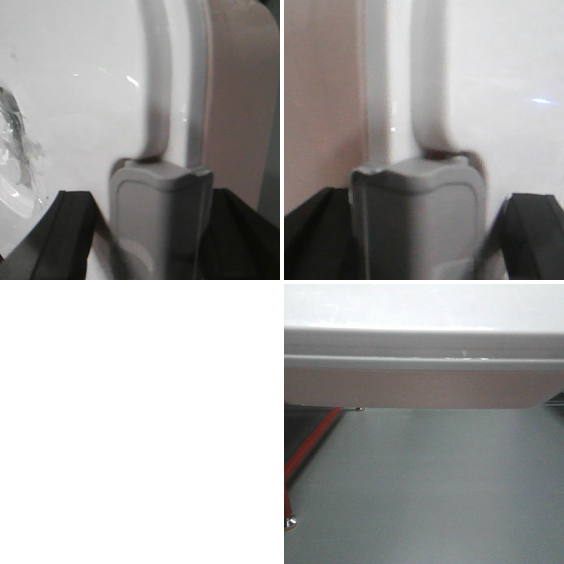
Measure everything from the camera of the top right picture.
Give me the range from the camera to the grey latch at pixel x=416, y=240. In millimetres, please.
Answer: 88
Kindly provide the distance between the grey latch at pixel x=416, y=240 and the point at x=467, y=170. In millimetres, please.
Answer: 20
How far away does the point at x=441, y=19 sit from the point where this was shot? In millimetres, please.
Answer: 89
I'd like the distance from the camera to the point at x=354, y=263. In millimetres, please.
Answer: 94
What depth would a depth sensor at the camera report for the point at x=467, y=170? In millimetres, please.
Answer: 95
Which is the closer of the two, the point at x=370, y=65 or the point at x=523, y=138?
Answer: point at x=370, y=65
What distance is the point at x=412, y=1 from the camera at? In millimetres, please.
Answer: 89
